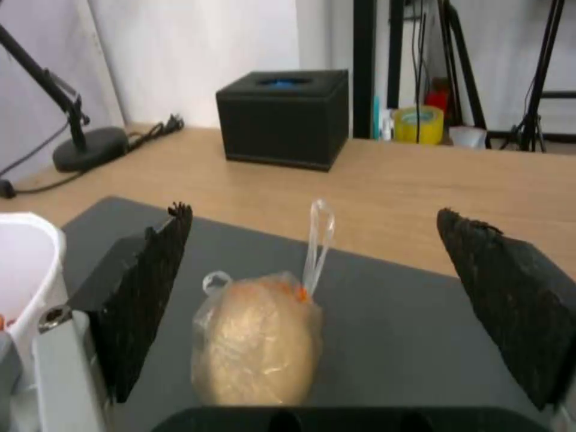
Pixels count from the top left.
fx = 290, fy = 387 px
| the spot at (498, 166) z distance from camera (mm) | 409 |
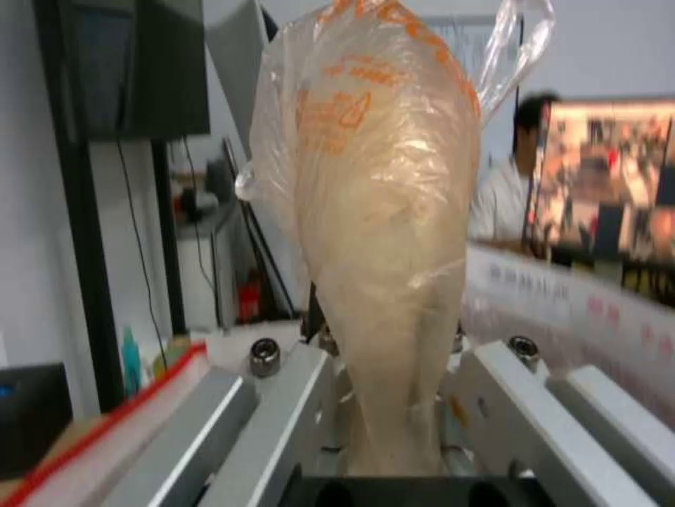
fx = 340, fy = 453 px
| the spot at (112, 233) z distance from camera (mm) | 881 |
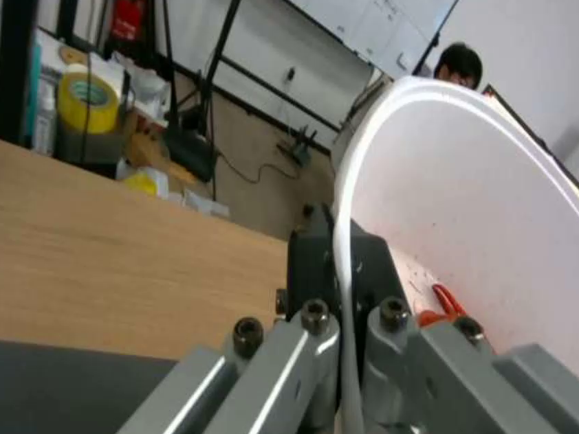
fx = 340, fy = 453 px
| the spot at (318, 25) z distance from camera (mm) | 2579 |
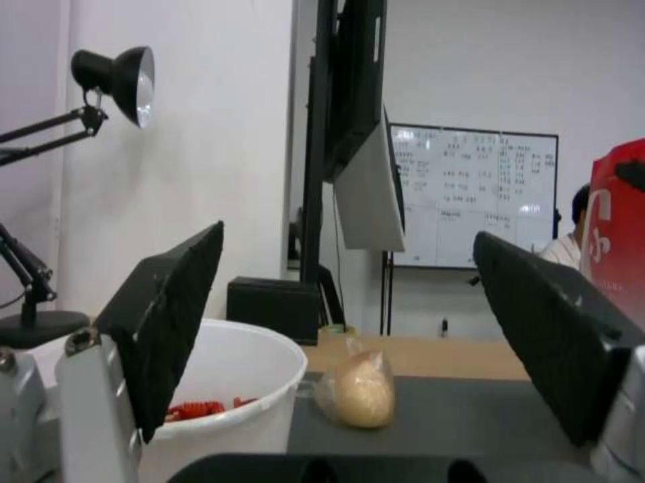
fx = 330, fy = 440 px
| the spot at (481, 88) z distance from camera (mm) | 2901 |
